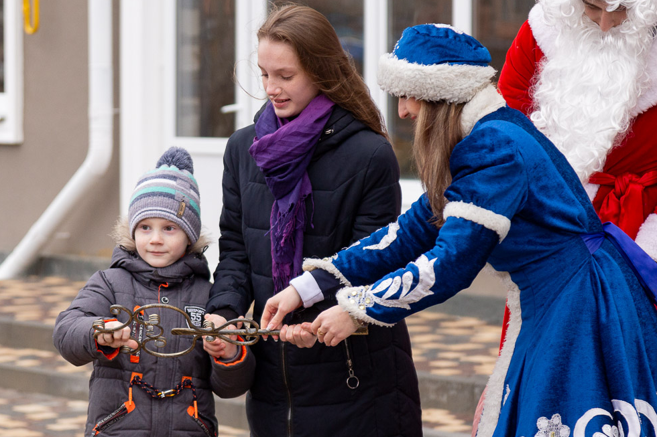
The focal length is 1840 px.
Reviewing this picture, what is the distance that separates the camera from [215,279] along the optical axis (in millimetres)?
5274

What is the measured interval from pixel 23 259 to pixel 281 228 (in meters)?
10.3

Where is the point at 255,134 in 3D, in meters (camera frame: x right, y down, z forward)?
(-0.21, -0.24, 5.27)

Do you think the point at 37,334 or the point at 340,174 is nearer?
the point at 340,174

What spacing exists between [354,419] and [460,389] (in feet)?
12.6

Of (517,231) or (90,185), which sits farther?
(90,185)

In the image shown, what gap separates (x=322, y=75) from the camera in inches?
201

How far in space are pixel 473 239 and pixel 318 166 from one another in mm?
1248

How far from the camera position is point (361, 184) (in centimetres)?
505

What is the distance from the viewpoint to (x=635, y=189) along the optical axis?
15.6 ft

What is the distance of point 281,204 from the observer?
503 cm

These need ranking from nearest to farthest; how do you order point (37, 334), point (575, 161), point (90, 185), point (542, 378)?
point (542, 378) → point (575, 161) → point (37, 334) → point (90, 185)

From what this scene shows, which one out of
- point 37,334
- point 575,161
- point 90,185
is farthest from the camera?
point 90,185

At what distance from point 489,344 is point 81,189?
506cm

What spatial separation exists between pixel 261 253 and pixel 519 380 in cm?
123

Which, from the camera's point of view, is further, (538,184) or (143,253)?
(143,253)

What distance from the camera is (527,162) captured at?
4008 millimetres

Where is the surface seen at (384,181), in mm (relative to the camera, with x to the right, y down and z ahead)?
(155, -104, 5089)

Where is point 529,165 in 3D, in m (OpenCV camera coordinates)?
(0.44, -0.12, 4.01)

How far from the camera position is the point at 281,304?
4.58m

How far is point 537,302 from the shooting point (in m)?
4.13

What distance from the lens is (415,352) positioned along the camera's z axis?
10091 mm

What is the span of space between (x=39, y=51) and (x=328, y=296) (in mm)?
11080
